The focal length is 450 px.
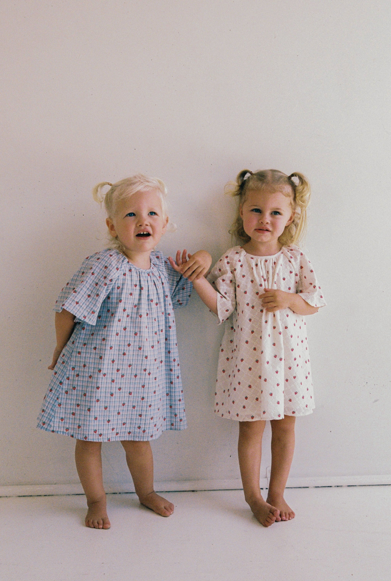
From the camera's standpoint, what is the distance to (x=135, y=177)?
4.12ft

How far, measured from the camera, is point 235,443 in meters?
1.44

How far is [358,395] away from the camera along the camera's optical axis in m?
1.47

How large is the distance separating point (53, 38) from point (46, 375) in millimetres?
1000

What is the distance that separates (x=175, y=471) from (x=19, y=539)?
480 millimetres

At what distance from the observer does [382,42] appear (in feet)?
4.51

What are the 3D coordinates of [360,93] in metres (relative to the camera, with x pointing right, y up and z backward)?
(0.51, 0.61, -1.39)

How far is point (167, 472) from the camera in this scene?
144cm

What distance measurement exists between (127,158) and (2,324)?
24.9 inches

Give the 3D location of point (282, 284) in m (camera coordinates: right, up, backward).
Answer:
(0.25, 0.02, -1.31)

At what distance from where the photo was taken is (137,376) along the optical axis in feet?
4.04

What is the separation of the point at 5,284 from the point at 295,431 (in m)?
1.03

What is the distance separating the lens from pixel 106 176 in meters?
1.35

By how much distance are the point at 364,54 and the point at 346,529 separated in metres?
1.38

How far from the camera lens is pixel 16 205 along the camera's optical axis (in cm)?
135

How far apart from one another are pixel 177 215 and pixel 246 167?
0.26 m

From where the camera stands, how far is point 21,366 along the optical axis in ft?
4.54

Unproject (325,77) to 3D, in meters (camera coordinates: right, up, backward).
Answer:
(0.40, 0.65, -1.38)
